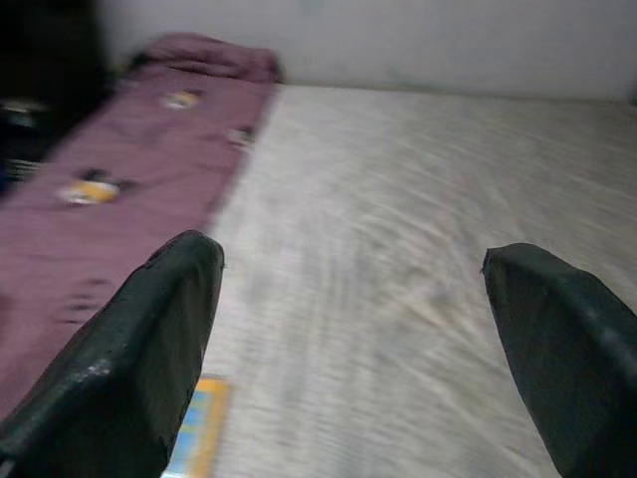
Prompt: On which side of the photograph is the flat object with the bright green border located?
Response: The flat object is toward the left at the bottom, but its border is yellow-orange rather than bright green.

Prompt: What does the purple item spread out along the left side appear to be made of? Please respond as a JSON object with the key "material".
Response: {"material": "fabric"}

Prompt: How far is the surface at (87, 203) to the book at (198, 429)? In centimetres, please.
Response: 52.6

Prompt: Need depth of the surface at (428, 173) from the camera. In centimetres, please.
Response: 94.3

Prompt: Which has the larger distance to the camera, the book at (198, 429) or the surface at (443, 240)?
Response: surface at (443, 240)

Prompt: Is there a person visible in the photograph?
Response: No, none is visible.

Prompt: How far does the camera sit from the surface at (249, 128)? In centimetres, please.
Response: 103.7

